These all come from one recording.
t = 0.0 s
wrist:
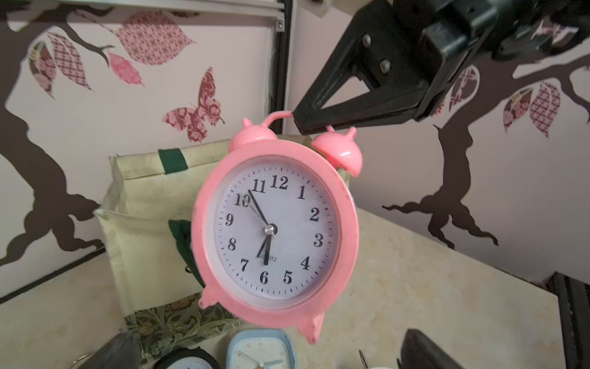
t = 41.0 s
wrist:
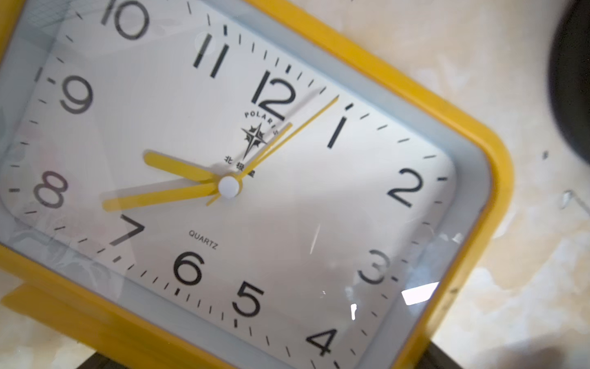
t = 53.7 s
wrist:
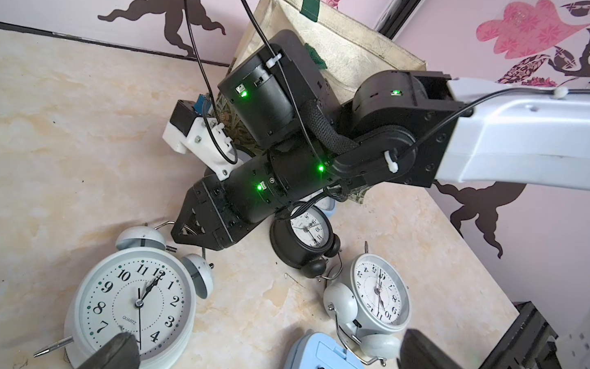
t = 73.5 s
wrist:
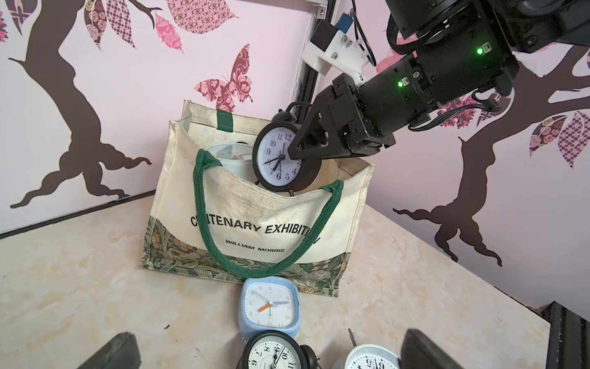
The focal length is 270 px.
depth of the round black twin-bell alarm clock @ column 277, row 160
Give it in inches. About 14.4 inches.
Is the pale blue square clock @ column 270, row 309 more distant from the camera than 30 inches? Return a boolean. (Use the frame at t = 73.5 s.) False
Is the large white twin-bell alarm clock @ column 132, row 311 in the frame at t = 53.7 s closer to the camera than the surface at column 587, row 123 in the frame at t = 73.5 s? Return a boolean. True
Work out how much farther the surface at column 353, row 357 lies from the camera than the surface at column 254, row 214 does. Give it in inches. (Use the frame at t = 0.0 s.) About 9.4 inches.
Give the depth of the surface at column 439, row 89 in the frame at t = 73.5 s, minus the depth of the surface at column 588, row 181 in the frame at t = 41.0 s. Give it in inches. 5.1 inches.
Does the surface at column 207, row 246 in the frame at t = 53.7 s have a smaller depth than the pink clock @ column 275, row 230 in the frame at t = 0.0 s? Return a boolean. False
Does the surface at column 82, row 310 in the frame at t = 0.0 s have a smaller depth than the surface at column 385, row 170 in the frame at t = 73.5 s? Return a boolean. True
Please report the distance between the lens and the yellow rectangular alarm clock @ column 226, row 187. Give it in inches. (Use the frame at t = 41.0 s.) About 3.4 inches.
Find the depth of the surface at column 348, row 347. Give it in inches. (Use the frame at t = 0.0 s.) About 16.4 inches.
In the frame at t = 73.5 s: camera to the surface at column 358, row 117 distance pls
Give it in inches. About 10.9 inches.
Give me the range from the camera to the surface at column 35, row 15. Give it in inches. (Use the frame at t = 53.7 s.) About 16.4 inches.
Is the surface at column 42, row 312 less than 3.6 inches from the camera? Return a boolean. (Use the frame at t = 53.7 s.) False
